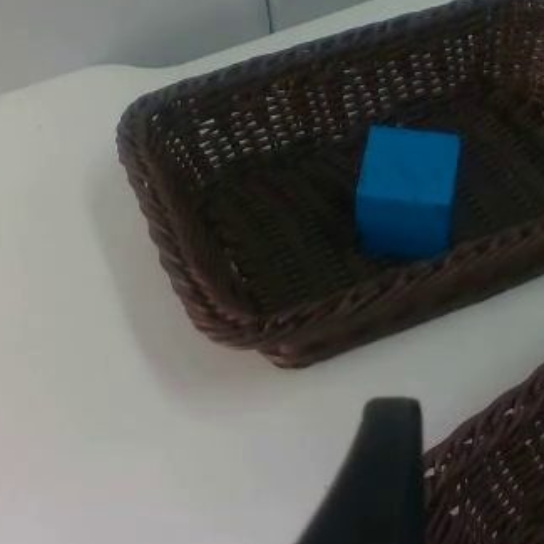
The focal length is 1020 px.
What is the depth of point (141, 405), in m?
0.513
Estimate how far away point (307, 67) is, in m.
0.597
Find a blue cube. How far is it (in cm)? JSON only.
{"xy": [404, 201], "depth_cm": 51.9}
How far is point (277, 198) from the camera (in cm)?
59.1
